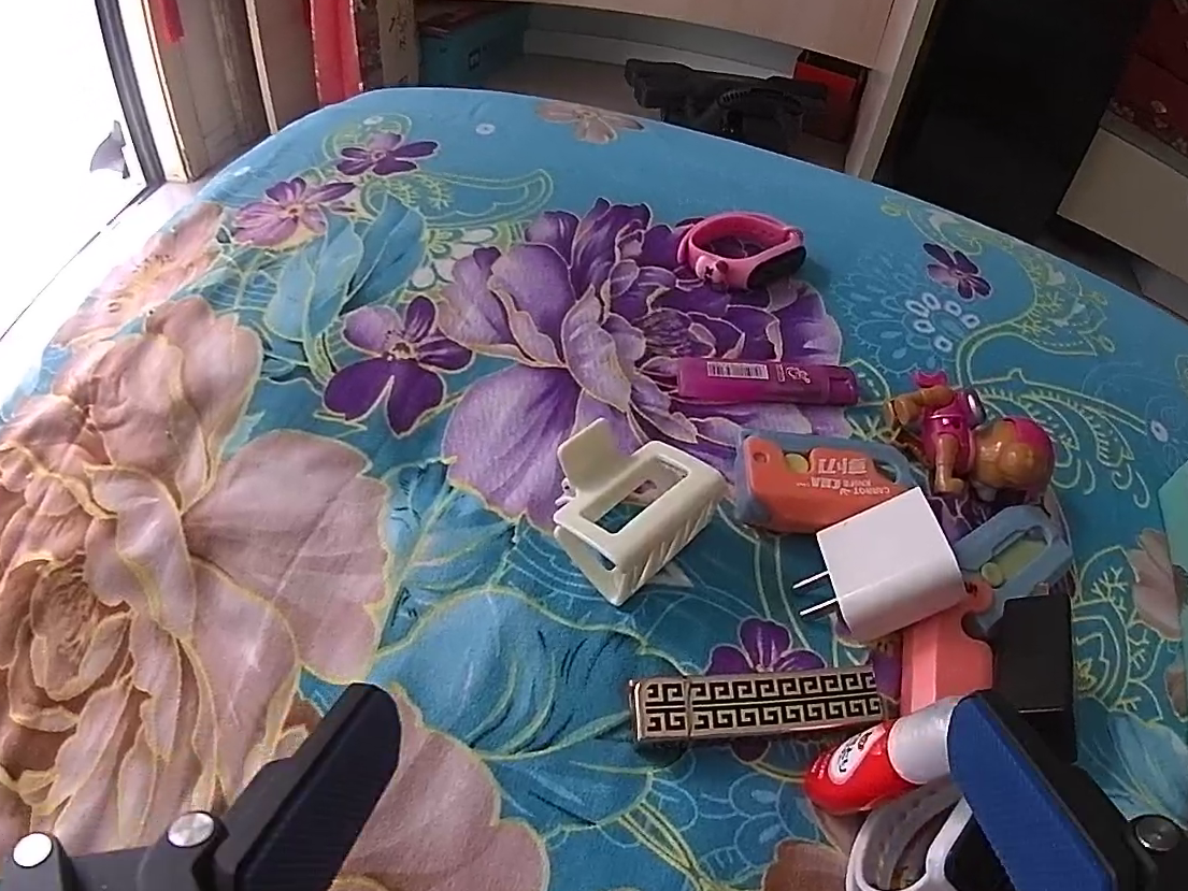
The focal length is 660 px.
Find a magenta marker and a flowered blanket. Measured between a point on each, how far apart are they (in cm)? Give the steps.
Magenta marker: pixel (713, 382), depth ≈ 27.9 cm
Flowered blanket: pixel (271, 478), depth ≈ 22.7 cm
Difference in the image plane ≈ 18.1 cm
Depth difference = 27.9 − 22.7 = 5.2 cm
Straight-line distance = √(difference in the image plane² + depth difference²) = √(18.1² + 5.2²) = 18.8 cm
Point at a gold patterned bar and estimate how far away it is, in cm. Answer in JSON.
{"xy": [809, 702], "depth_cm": 19.9}
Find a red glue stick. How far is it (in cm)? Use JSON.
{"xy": [904, 755], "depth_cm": 15.2}
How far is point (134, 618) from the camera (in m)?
0.187
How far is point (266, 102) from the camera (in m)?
1.022
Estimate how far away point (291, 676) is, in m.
0.191
